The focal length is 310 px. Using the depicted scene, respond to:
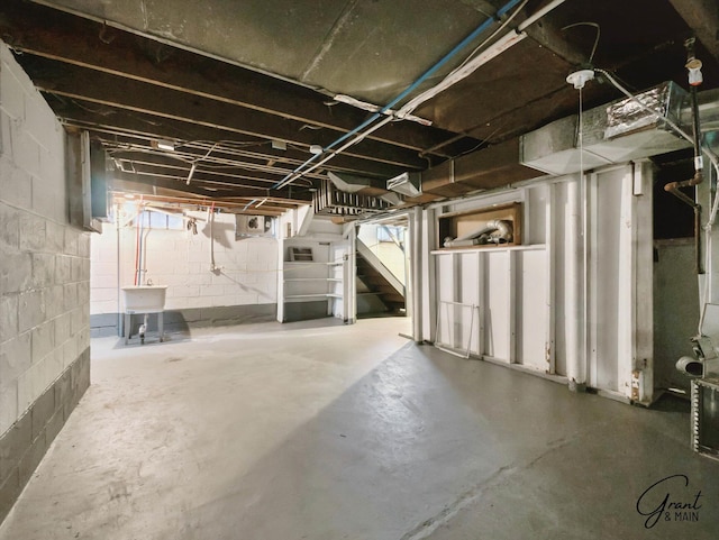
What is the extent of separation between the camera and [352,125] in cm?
237

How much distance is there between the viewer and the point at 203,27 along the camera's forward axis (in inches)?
51.9

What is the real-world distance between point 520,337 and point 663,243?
1.45 m

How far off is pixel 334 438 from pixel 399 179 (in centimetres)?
252

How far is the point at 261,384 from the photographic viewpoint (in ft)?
9.45

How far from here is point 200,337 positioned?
4930 mm

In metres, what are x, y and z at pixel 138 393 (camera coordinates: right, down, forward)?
(-1.88, 1.05, 2.67)

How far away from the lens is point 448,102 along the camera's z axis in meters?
1.97

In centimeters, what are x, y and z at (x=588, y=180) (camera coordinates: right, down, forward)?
(196, -77, 269)

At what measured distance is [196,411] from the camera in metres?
2.35

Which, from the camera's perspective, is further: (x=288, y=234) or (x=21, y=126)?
(x=288, y=234)

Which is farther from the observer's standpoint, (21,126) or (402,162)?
(402,162)

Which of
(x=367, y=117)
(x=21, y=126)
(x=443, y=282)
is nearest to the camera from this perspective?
(x=21, y=126)

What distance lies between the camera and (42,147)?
185 cm

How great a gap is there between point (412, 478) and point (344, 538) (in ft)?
1.58

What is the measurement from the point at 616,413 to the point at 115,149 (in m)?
4.64

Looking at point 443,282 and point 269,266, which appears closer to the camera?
point 443,282

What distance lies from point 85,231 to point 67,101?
97 cm

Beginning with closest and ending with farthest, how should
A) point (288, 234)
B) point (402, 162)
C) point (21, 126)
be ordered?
point (21, 126) < point (402, 162) < point (288, 234)

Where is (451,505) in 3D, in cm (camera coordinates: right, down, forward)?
(41, 105, 140)

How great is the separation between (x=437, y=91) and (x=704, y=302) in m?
2.02

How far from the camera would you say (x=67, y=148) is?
2311mm

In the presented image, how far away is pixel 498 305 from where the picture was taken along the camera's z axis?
140 inches
